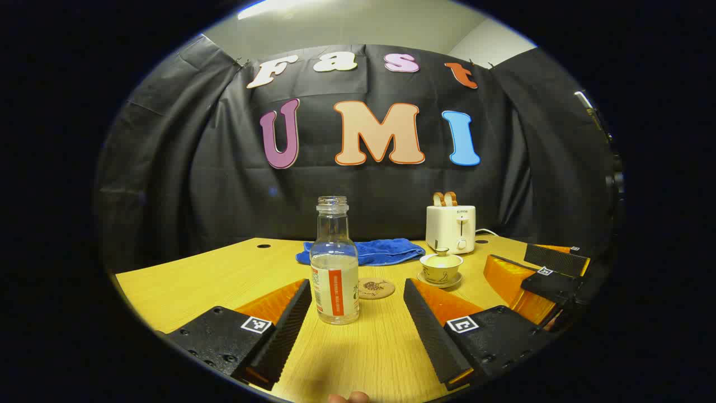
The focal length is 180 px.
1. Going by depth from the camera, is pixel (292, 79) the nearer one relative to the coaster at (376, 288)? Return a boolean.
False
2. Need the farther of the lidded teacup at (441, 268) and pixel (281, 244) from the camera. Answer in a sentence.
Pixel (281, 244) is farther.
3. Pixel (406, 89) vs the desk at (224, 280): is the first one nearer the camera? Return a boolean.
False
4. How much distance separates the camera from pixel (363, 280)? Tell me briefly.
Approximately 0.342 m.
